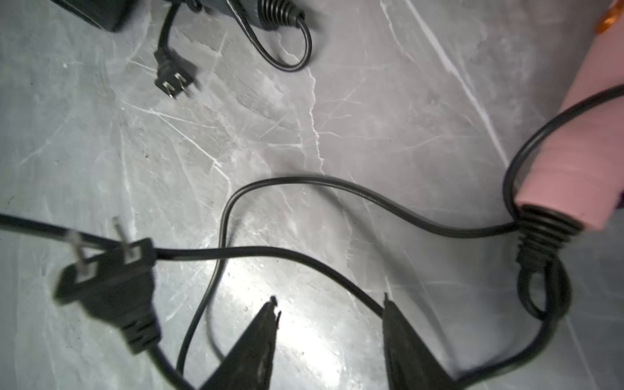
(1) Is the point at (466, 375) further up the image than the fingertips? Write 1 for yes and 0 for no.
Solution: 0
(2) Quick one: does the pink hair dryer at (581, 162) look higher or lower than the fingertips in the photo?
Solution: higher
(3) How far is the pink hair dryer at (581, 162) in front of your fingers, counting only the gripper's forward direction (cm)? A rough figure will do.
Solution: roughly 4 centimetres
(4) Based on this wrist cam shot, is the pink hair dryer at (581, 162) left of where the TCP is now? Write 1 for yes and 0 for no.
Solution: 0
